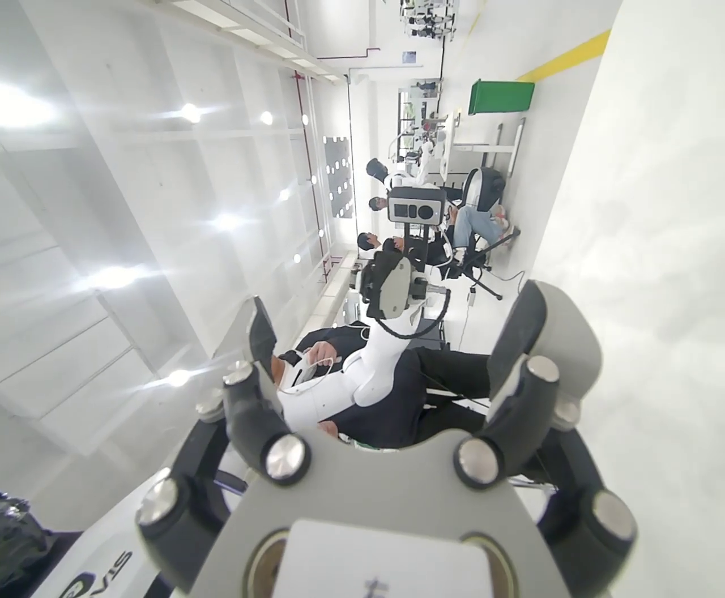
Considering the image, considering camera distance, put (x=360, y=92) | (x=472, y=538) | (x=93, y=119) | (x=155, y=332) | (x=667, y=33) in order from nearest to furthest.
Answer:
(x=472, y=538) < (x=667, y=33) < (x=93, y=119) < (x=155, y=332) < (x=360, y=92)

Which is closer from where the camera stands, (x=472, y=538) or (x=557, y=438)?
(x=472, y=538)

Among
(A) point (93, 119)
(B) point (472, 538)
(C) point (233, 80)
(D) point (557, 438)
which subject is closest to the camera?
(B) point (472, 538)

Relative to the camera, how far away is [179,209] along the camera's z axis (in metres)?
2.900

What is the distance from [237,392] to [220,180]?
4128mm

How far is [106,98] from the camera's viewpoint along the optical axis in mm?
2278

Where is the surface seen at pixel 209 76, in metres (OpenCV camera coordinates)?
(-2.174, -2.536, 3.146)

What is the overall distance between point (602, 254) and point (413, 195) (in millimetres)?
240

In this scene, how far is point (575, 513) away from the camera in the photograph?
0.197 feet

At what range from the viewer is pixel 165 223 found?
9.103ft

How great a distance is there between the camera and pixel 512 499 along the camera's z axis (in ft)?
0.175

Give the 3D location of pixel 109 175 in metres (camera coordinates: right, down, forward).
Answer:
(-2.544, -0.967, 2.335)

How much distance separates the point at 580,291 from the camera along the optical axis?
1.112 ft

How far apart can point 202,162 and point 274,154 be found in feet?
4.378

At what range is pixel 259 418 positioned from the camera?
2.65 inches

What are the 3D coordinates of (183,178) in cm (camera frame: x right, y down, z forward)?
(-232.4, -117.1, 292.3)

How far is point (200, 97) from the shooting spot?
307.0 centimetres

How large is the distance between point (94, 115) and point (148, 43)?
1.007 meters

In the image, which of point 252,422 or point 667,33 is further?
point 667,33

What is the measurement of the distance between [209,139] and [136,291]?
1.995 meters

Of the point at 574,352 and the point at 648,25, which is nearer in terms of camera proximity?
the point at 574,352

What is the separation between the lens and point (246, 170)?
12.126 feet

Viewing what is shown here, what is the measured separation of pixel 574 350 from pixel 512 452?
3.6 cm
